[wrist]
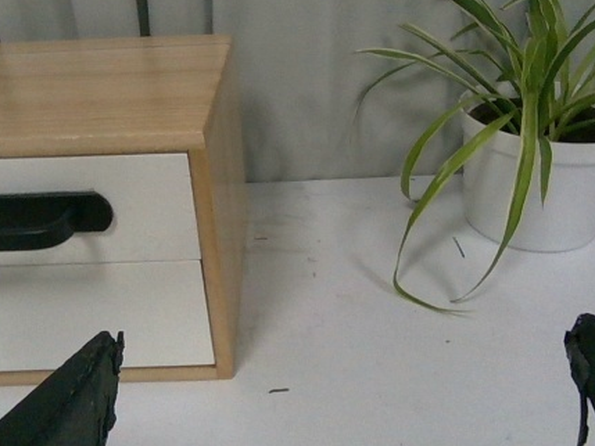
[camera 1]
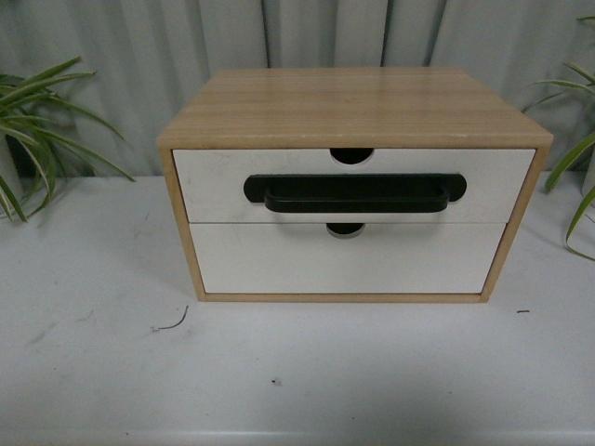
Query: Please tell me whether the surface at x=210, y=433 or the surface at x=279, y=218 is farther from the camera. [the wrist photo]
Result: surface at x=279, y=218
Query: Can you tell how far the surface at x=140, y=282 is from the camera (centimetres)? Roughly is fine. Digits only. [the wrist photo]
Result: 38
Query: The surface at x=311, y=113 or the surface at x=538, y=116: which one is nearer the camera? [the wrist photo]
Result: surface at x=538, y=116
